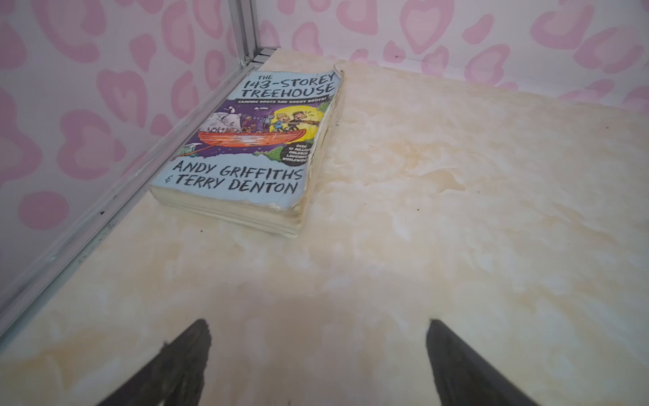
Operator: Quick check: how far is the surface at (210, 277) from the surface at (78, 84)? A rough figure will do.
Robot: ~217 mm
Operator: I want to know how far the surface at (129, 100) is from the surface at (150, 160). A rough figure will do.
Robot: ~67 mm
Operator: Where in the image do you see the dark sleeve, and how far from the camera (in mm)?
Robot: No dark sleeve visible
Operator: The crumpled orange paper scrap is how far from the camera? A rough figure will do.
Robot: Not in view
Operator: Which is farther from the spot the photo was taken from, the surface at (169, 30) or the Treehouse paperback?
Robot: The surface at (169, 30)
